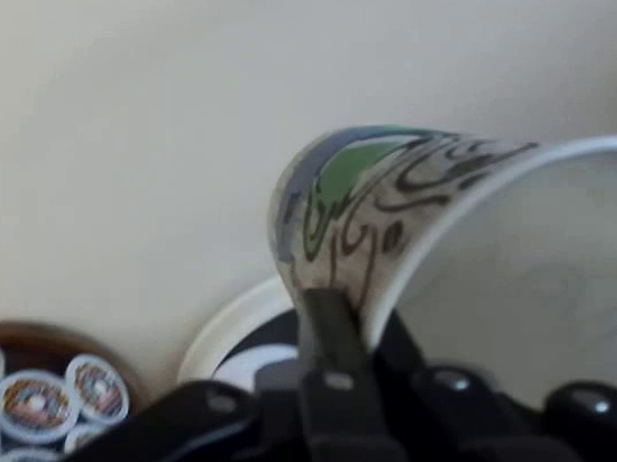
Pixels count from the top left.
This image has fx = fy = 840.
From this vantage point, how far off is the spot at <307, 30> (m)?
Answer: 0.483 m
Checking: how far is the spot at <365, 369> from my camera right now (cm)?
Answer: 13.5 cm
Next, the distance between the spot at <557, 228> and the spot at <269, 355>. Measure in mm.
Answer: 361 mm
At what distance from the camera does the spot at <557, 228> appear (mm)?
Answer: 208 mm
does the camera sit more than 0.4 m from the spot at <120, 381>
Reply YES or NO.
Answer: YES
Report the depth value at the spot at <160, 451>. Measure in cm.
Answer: 10.6 cm
